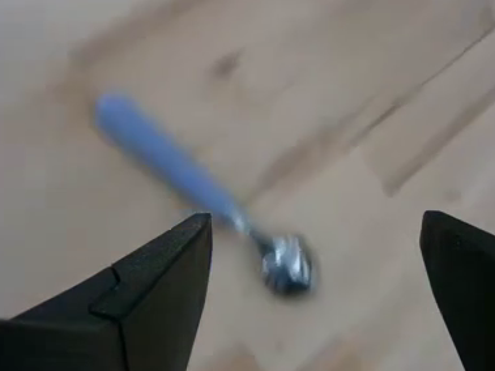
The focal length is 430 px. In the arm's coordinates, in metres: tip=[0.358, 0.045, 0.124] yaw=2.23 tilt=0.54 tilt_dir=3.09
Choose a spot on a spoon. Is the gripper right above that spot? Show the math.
Spoon: at (200, 190)
Where the gripper would land: (212, 202)
Offset right in the image ≈ -0.007 m
Offset up in the image ≈ 0.008 m
Image right, in the arm's axes = (cos(yaw), sin(yaw)) = (cos(2.23), sin(2.23)) = (-0.612, 0.790)
Image up, in the arm's axes = (-sin(yaw), cos(yaw)) = (-0.790, -0.612)
Move = offset right · image right + offset up · image up = -0.007 · (-0.612, 0.790) + 0.008 · (-0.790, -0.612) = (-0.002, -0.010) m
New position = tip + move = (0.358, 0.045) + (-0.002, -0.010) = (0.356, 0.035) m
Distance to move = √((-0.002)² + (-0.010)²) = 0.010 m
Lined up (within 0.02 m)? 0.010 < 0.02, so yes
